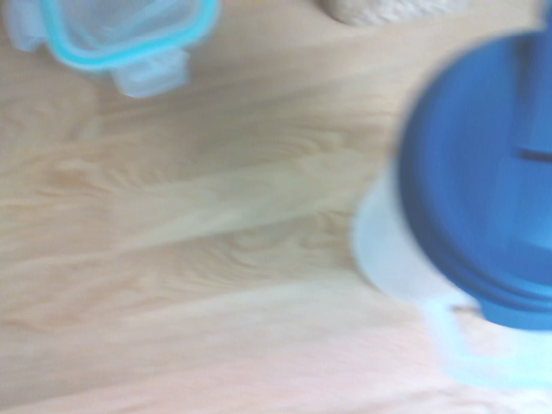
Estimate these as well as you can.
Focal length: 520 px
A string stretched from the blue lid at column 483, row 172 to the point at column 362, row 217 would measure 186 mm.
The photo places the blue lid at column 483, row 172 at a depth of 214 mm.
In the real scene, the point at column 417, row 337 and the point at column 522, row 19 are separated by 296 mm, point to point.
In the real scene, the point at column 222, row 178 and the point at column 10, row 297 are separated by 188 mm, point to point.
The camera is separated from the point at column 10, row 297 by 411 mm.
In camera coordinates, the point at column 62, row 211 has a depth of 426 mm.
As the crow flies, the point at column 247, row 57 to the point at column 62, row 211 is 202 mm.
